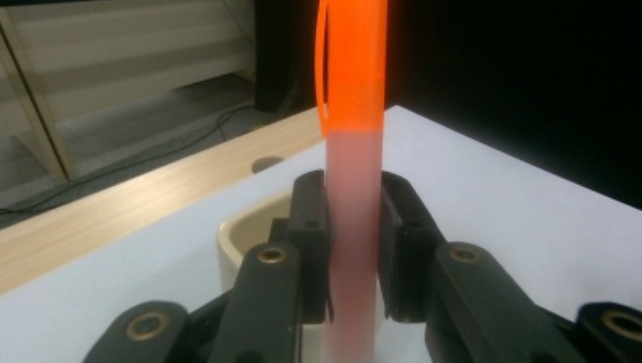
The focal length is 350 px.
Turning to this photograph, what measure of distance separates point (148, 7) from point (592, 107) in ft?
4.693

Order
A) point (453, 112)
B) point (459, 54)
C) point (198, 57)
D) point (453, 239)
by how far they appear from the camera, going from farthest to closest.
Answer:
point (198, 57) → point (453, 112) → point (459, 54) → point (453, 239)

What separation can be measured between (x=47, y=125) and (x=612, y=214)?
1547mm

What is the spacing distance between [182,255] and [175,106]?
1.780 metres

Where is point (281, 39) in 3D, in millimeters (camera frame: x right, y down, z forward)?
(-163, -583, 1435)

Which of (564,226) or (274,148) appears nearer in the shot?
(564,226)

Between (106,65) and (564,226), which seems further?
(106,65)

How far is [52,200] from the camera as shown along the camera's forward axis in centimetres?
126.1

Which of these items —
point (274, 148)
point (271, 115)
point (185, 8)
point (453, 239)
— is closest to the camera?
point (453, 239)

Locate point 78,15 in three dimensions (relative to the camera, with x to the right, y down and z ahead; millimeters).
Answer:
(-811, -557, 1150)

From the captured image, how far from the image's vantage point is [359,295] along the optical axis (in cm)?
9.1

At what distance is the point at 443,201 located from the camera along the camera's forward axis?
39.1cm

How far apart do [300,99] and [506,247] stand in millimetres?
1322

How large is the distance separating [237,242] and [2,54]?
1.324 meters

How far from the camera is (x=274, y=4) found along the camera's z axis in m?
1.349

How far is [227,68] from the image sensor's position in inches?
68.74

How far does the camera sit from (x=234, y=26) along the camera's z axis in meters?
1.665

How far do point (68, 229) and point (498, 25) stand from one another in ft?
2.148

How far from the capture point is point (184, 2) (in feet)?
4.634

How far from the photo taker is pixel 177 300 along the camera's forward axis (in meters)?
0.265

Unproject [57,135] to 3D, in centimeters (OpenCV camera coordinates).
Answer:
(-96.0, -16.9, 125.5)

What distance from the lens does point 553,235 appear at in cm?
36.4

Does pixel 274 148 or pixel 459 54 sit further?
pixel 459 54
